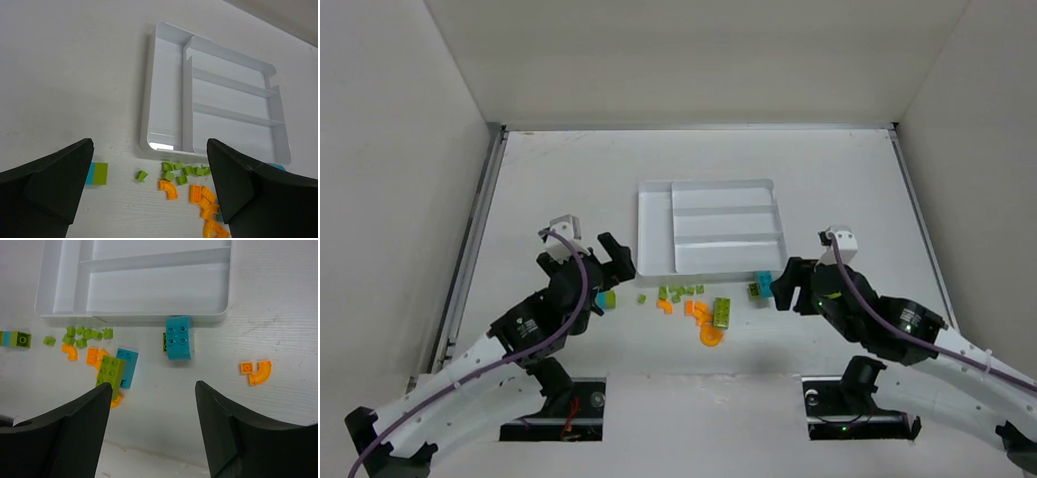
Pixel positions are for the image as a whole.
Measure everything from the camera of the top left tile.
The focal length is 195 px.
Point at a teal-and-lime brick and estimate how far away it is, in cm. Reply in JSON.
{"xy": [97, 174], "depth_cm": 27.8}
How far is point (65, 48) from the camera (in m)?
0.344
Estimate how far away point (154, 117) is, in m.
0.371
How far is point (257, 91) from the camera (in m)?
0.484
